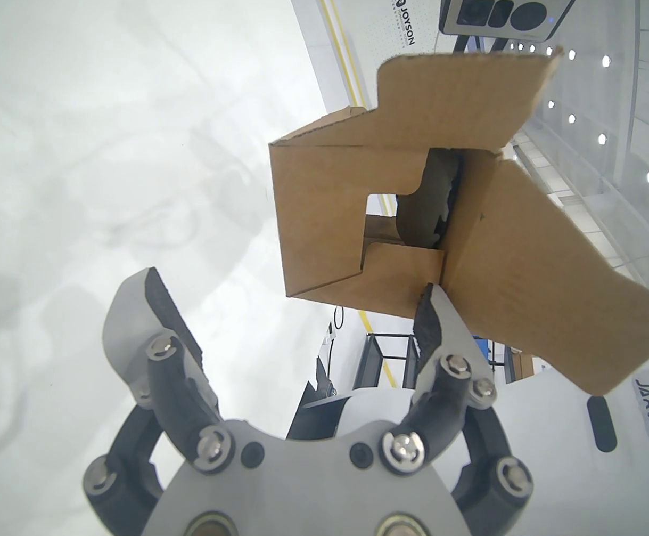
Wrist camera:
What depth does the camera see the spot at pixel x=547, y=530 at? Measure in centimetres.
Roughly 27.2 centimetres.
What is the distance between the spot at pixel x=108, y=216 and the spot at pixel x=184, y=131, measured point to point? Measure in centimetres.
Estimated: 13.0 centimetres.
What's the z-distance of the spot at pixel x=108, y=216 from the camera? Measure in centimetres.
It's roughly 19.6 centimetres from the lens.
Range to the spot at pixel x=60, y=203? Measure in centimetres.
About 16.7 centimetres.
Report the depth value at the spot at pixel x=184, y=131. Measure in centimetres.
About 26.7 centimetres.
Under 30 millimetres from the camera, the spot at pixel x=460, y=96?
nope
